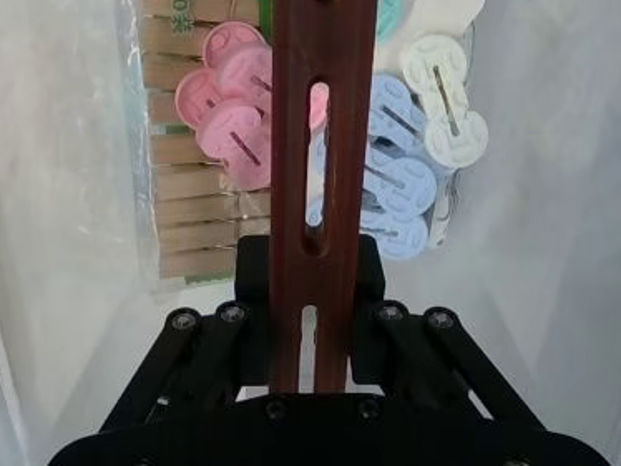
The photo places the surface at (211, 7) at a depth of 22.8 centimetres.
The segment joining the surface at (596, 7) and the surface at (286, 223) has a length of 18.0 centimetres.
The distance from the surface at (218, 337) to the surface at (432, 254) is 18.8 centimetres.
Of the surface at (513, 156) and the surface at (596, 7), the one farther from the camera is the surface at (513, 156).
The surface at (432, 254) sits 31.8 centimetres from the camera.
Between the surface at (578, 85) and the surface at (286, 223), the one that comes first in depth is the surface at (286, 223).
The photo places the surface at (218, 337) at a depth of 14.8 centimetres.
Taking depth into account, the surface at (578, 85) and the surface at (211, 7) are 15.5 centimetres apart.
